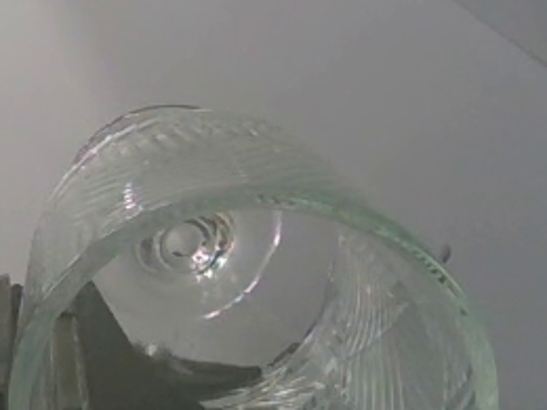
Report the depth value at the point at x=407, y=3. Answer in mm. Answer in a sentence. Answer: Seen from the camera, the point at x=407, y=3 lies at a depth of 772 mm.
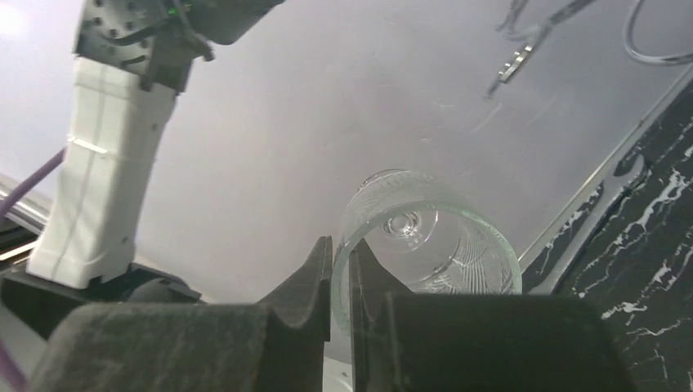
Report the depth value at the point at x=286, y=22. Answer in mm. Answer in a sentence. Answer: Seen from the camera, the point at x=286, y=22 lies at a depth of 529 mm.
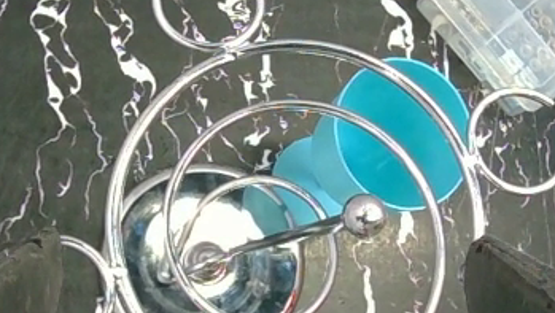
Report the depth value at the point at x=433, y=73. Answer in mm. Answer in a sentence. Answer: Seen from the camera, the point at x=433, y=73 lies at a depth of 387 mm.
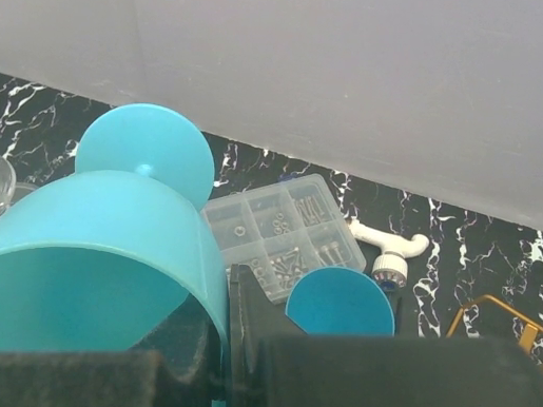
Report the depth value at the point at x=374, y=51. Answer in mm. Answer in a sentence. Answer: Seen from the camera, the point at x=374, y=51 lies at a depth of 483 mm.
